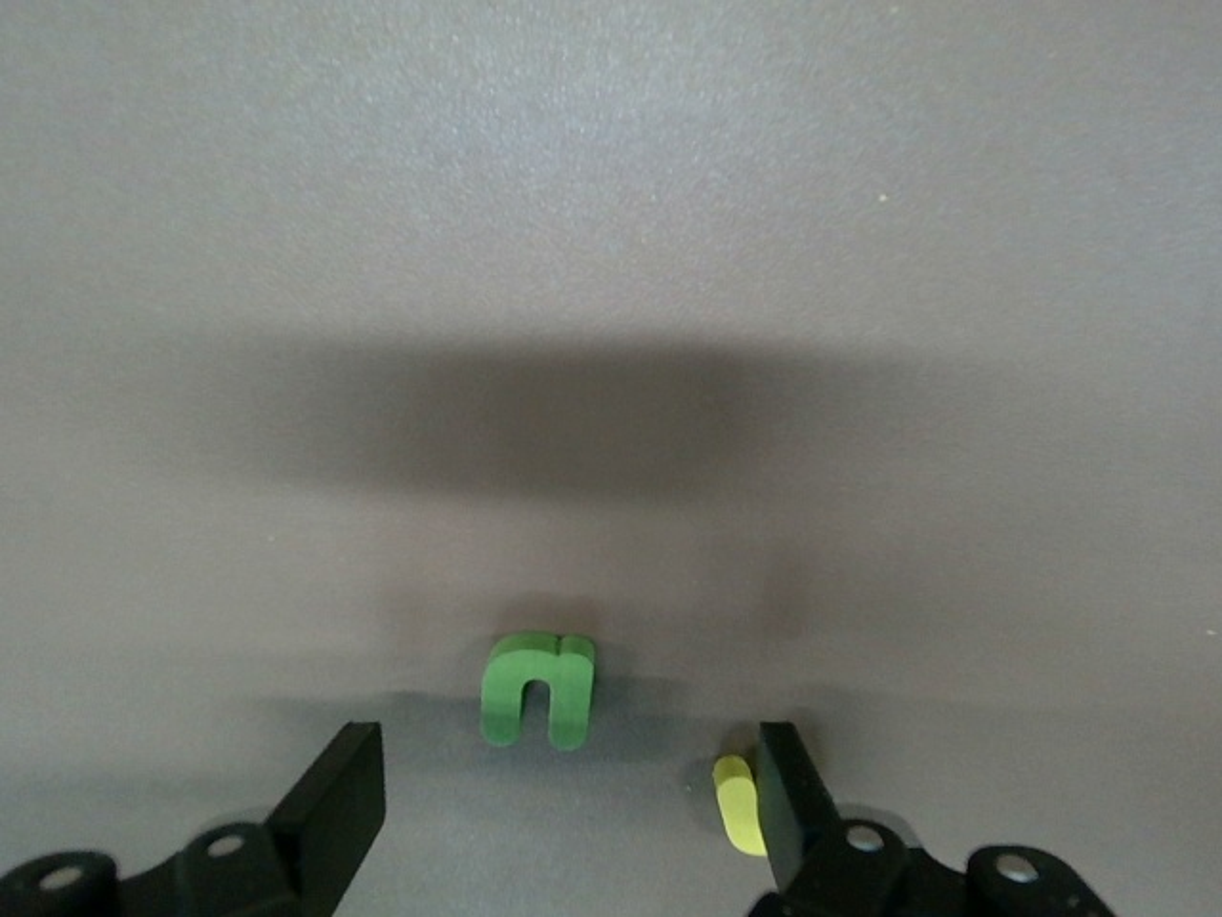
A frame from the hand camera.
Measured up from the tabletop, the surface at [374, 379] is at 0.0 centimeters.
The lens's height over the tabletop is 14.2 centimeters.
